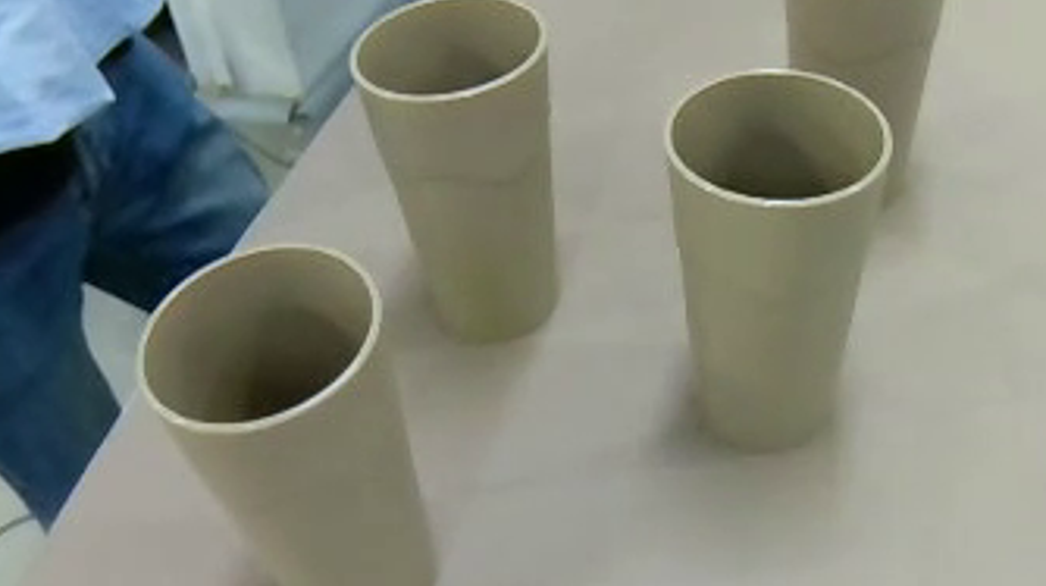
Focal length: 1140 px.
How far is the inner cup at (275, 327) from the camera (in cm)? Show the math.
Real size ≈ 8.8 cm
Endpoints: (141, 381), (374, 288)
Size in pixels = √((374 − 141)² + (381 − 288)²) = 251 px
Depth = focal length × real size ÷ size in pixels = 1140 × 8.8 ÷ 251 = 40.0 cm
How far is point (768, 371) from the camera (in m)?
0.479
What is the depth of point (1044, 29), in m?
0.746
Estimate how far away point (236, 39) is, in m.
2.250
